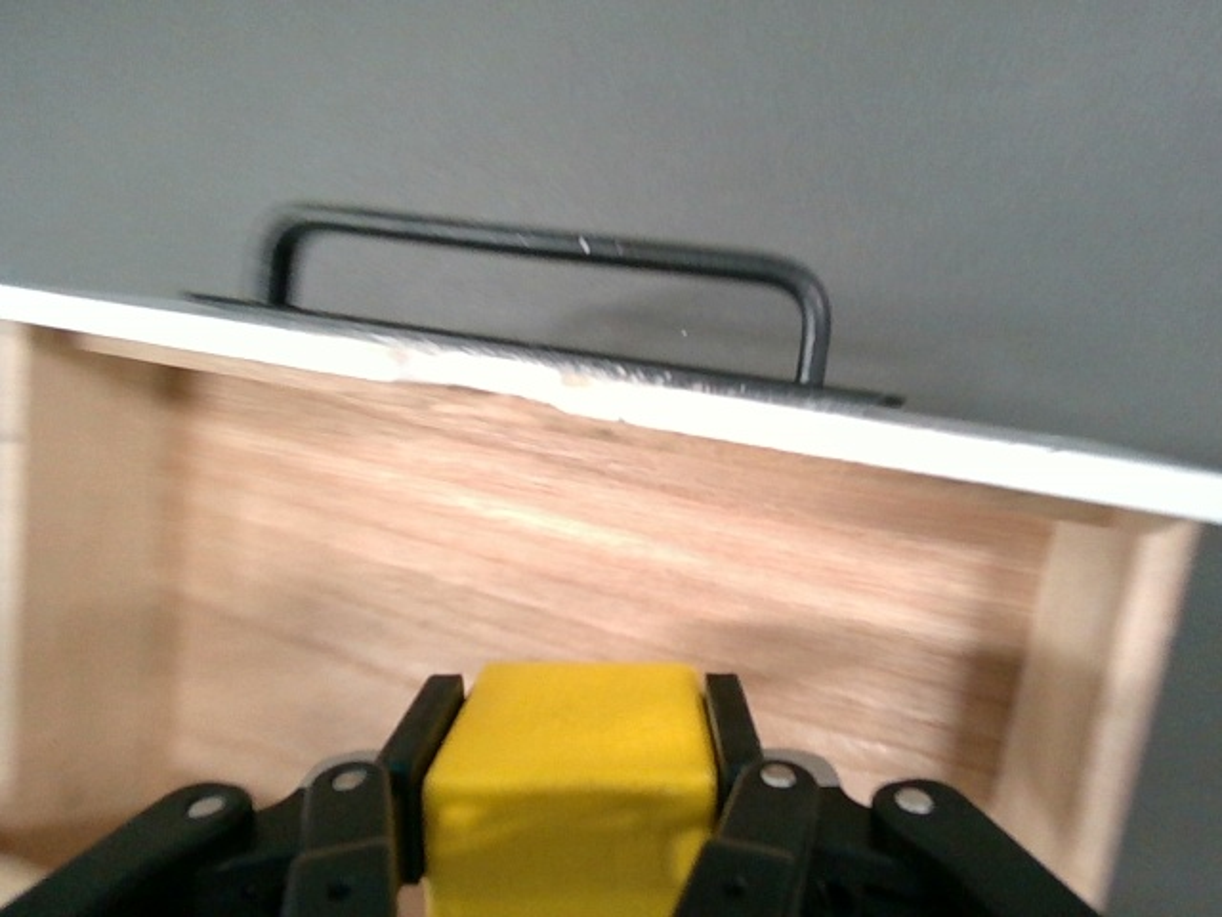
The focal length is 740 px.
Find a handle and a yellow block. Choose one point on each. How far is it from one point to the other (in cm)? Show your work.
Handle: at (302, 220), depth ≈ 20.6 cm
Yellow block: at (569, 784), depth ≈ 12.0 cm
Gap in the image plane ≈ 14.4 cm
Depth gap = 20.6 - 12.0 = 8.6 cm
Total distance = sqrt(gap in the image plane^2 + depth gap^2) = sqrt(14.4^2 + 8.6^2) = 16.8 cm
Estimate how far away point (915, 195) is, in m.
0.303
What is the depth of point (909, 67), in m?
0.295
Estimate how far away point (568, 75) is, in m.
0.323
